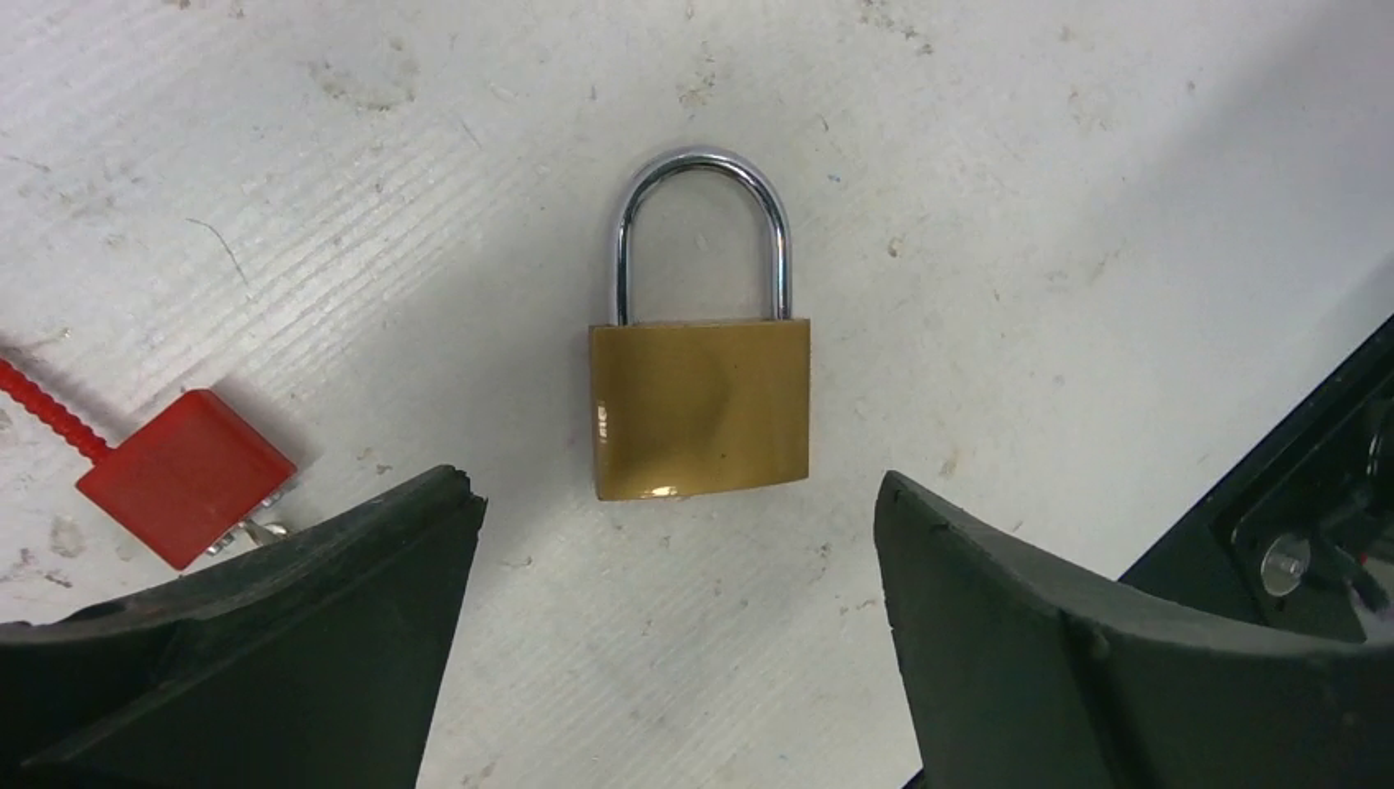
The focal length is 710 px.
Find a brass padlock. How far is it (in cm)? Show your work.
Position in the image: (699, 385)
Endpoints: (700, 148), (700, 493)
Span in pixels = 493 − 148 = 345 px
True span ≈ 10.1 cm
Distance from the camera = focal length × true span / span in pixels = 710 × 10.1 / 345 = 20.8 cm
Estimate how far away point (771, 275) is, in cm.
22.3
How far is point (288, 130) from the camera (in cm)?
17.8
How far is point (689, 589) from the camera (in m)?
0.23
